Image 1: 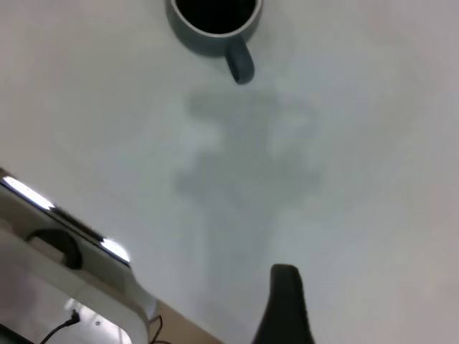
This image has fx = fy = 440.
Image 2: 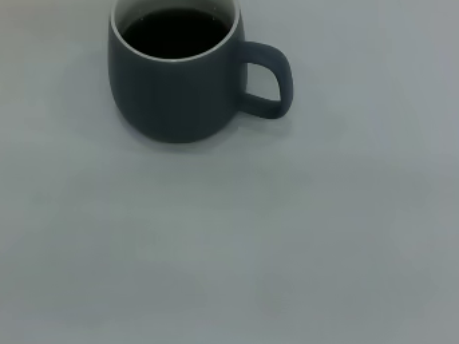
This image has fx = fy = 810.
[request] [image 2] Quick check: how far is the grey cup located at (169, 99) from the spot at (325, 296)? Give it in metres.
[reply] 0.161 m.
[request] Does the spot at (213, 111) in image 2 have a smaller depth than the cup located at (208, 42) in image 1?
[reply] No.
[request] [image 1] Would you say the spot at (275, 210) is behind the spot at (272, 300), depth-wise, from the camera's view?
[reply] Yes.
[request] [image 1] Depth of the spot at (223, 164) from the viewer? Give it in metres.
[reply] 0.495 m.
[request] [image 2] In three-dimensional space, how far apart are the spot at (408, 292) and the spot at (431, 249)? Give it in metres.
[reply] 0.036 m.
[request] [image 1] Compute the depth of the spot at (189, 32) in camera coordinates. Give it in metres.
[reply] 0.406 m.
